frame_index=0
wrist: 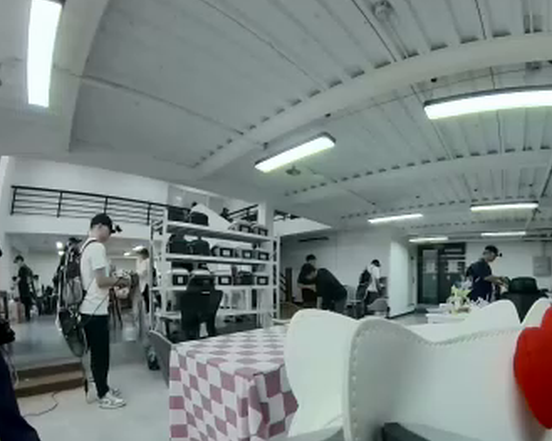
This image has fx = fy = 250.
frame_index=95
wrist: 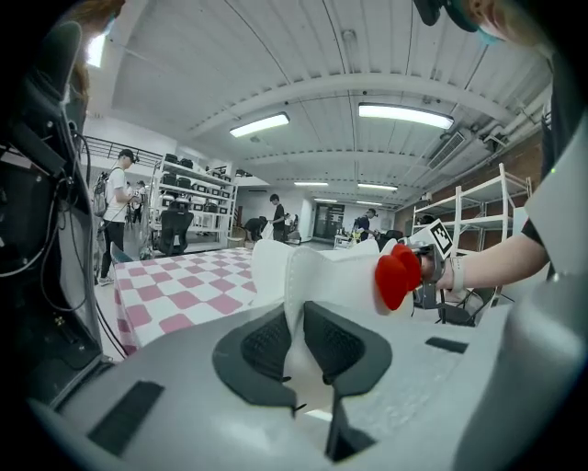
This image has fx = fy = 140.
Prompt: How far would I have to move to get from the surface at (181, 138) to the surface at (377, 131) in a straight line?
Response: Approximately 4.26 m

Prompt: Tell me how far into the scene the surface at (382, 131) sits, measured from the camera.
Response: Approximately 1.94 m

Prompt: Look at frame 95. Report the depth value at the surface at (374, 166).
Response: Approximately 3.40 m

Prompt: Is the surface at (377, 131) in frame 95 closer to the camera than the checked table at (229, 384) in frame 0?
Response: No

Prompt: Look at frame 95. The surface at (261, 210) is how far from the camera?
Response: Approximately 5.72 m

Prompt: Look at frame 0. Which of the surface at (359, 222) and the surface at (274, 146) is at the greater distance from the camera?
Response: The surface at (359, 222)

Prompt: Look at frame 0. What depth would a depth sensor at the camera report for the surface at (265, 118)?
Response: Approximately 3.14 m

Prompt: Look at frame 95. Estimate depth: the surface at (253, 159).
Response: Approximately 4.07 m

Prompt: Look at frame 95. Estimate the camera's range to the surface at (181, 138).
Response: Approximately 2.36 m

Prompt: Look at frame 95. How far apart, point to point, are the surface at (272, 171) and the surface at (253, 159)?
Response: Approximately 1.07 m

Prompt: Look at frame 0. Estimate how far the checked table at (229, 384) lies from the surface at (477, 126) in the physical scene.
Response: Approximately 3.41 m

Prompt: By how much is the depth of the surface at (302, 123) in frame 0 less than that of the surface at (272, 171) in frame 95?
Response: 2.21 m

